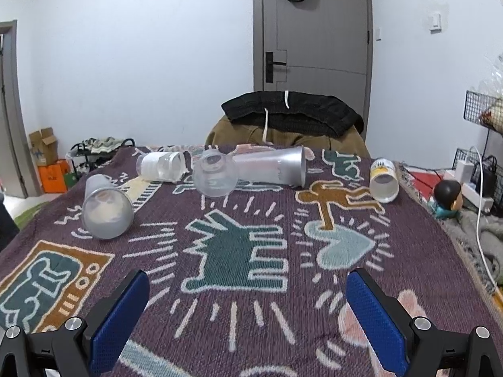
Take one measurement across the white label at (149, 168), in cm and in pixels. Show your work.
True span ≈ 6.3 cm
Opposite edges: (147, 180), (154, 152)
Apparent span = √((154 − 147)² + (180 − 152)²) = 29 px
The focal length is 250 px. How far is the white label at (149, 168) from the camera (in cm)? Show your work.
Depth = focal length × true span / apparent span = 250 × 6.3 / 29 = 54.3 cm
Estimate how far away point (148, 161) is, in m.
0.511
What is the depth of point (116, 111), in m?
1.808
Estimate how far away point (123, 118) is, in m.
1.840
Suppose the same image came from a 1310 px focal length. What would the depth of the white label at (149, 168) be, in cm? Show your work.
Depth = focal length × true span / apparent span = 1310 × 6.3 / 29 = 284.6 cm
